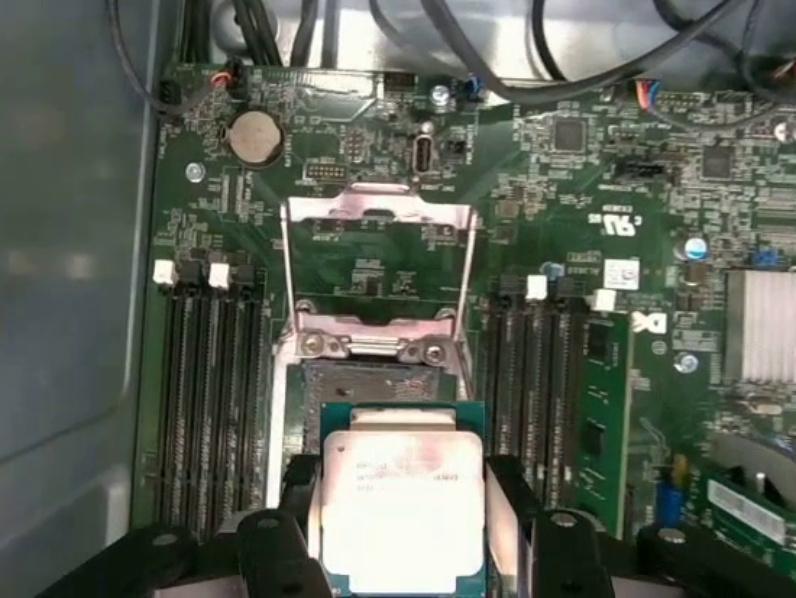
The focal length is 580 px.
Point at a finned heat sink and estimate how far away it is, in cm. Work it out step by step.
Location: (780, 323)
Edges: (781, 381), (785, 272)
Size in pixels = √((785 - 781)² + (381 - 272)²) = 109 px
True size ≈ 4.0 cm
Distance from the camera = focal length · true size / size in pixels = 580 · 4.0 / 109 = 21.3 cm
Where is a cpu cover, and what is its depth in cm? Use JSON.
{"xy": [375, 267], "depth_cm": 22.3}
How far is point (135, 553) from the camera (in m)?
0.098
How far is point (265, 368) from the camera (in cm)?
22.1
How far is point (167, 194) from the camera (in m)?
0.226
